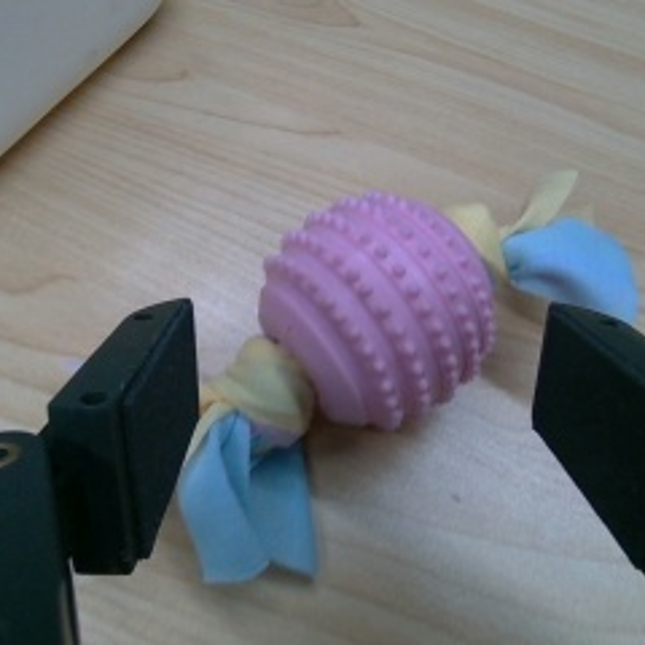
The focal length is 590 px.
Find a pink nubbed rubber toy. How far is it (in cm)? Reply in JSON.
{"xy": [377, 294], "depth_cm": 12.1}
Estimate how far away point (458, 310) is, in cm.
12.5
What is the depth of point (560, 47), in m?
0.246
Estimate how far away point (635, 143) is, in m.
0.220
